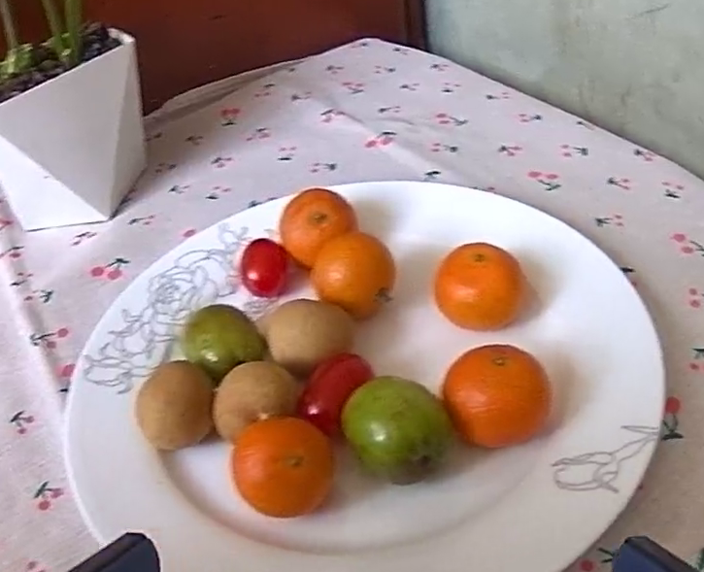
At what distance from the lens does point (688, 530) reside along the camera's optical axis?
0.19 meters

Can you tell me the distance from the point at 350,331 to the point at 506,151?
159 mm

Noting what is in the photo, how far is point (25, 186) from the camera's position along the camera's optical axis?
0.34m

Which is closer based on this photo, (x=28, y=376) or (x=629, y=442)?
(x=629, y=442)

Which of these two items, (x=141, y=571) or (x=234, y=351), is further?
(x=234, y=351)

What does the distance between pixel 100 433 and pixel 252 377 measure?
0.195ft

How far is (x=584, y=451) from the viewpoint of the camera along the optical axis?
0.664 ft

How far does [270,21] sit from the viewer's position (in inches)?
17.91

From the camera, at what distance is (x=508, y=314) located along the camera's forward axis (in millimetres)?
244

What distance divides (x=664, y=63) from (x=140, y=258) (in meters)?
0.28

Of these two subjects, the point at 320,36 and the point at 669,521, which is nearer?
the point at 669,521

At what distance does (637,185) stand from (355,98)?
180 mm

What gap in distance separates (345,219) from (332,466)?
109mm

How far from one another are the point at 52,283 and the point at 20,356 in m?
0.05

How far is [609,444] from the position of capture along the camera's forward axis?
201 millimetres

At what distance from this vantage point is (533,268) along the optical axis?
270 mm

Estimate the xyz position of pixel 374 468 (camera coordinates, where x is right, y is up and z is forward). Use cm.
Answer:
(0.6, -5.2, 20.3)

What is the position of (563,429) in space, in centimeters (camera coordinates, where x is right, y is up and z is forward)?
(6.5, -4.3, 21.2)

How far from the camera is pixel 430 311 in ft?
0.88

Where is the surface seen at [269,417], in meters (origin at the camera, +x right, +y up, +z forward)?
(-0.025, -0.039, 0.214)

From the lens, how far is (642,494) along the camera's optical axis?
0.660 ft

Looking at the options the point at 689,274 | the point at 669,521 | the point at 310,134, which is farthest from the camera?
the point at 310,134

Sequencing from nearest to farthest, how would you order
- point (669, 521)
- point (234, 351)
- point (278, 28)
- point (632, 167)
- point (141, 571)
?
point (141, 571), point (669, 521), point (234, 351), point (632, 167), point (278, 28)
